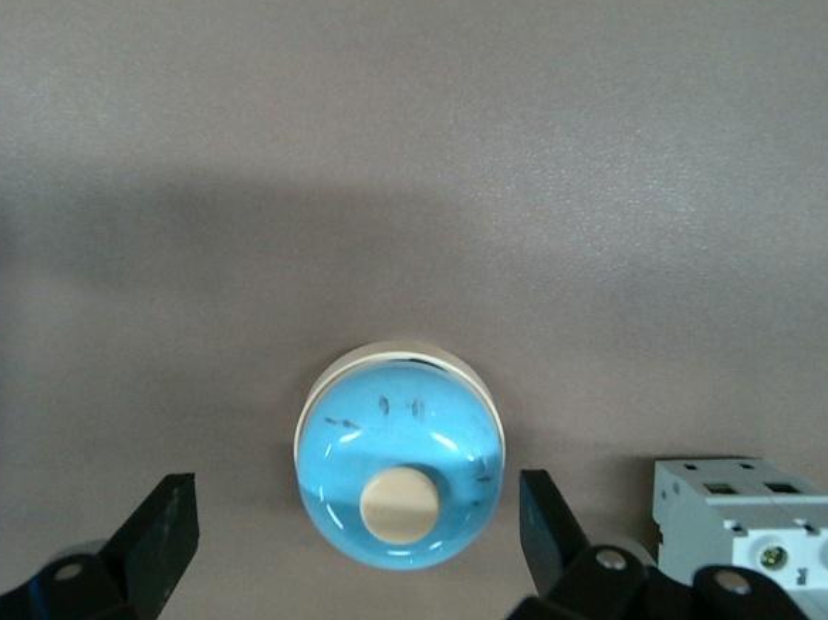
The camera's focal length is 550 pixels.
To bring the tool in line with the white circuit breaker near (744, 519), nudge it right.
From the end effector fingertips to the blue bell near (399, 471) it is 3.1 centimeters.
